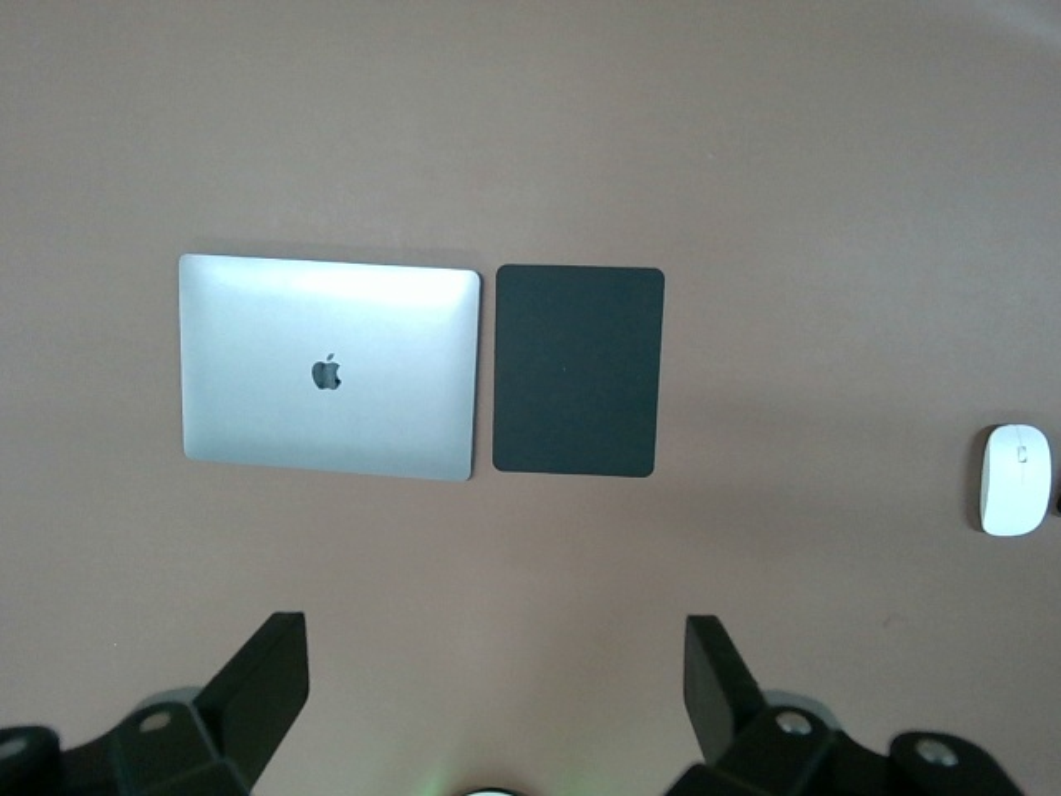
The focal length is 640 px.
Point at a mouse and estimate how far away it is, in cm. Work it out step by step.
Location: (1015, 488)
Edge pixels: (1017, 425), (1017, 534)
Size in pixels = 534 - 425 = 109 px
Actual size ≈ 10.9 cm
Distance from the camera = focal length · actual size / size in pixels = 640 · 10.9 / 109 = 64.0 cm
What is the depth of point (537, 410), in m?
0.649
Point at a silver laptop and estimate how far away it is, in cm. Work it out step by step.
Location: (322, 365)
Edge pixels: (180, 359), (475, 375)
Size in pixels = √((475 - 180)² + (375 - 359)²) = 295 px
Actual size ≈ 30.6 cm
Distance from the camera = focal length · actual size / size in pixels = 640 · 30.6 / 295 = 66.4 cm
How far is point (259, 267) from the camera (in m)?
0.636
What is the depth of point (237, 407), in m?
0.660
